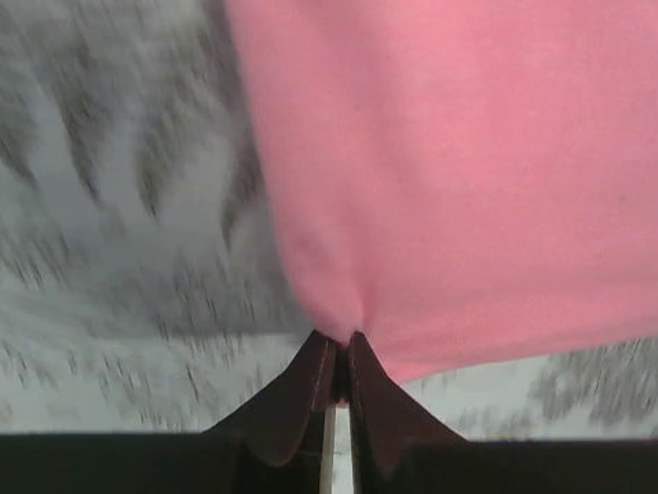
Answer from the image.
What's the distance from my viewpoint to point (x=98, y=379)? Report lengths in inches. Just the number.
6.0
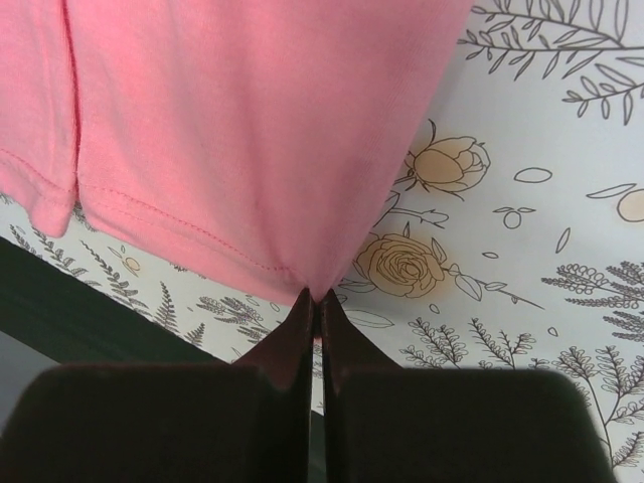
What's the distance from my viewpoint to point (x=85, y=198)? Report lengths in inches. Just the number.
6.0
